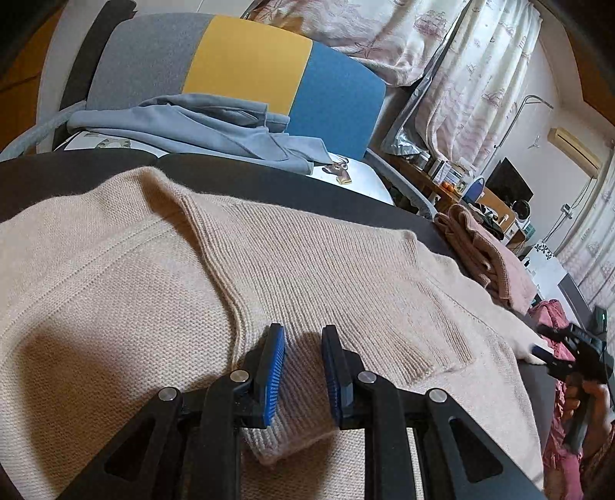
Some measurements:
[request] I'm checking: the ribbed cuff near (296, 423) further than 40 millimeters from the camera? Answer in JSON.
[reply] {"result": true}
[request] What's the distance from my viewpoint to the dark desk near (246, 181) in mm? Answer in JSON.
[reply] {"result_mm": 258}
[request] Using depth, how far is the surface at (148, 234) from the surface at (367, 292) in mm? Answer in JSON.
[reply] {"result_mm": 164}
